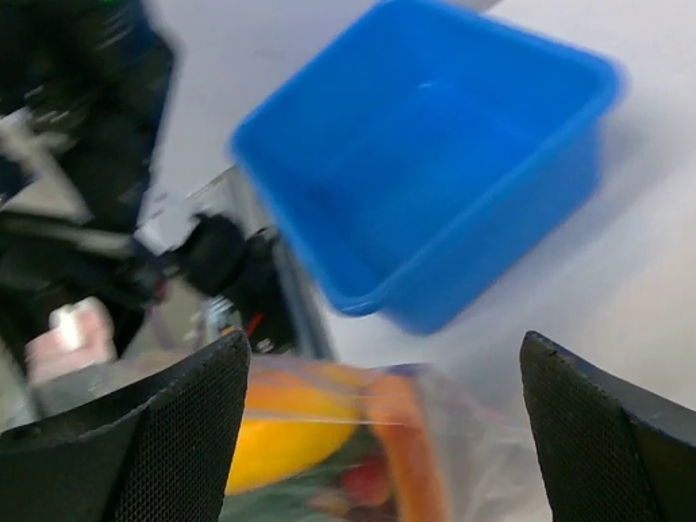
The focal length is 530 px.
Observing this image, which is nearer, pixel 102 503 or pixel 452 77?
pixel 102 503

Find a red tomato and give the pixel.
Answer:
[370,479]

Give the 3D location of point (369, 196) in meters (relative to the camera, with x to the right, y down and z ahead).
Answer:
(0.027, -0.082, 0.668)

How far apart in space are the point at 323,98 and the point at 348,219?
16.9 cm

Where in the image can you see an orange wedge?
[414, 475]

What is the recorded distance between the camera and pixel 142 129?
268 mm

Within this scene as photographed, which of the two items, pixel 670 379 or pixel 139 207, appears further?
pixel 670 379

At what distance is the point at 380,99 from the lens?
2.404ft

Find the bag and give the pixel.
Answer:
(488, 455)

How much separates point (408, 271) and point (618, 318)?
0.190m

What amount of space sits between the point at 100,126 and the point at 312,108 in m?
0.471

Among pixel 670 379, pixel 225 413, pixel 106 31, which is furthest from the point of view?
pixel 670 379

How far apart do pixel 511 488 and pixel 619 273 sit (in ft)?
0.710

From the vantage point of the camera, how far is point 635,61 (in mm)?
578

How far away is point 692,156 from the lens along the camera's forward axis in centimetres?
48.0

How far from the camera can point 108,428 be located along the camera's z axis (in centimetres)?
7.4

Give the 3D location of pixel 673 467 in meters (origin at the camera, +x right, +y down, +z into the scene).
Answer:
(0.044, 0.028, 0.065)

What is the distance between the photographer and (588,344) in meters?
0.437

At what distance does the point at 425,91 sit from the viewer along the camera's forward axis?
0.729 meters

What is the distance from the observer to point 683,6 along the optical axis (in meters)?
0.587
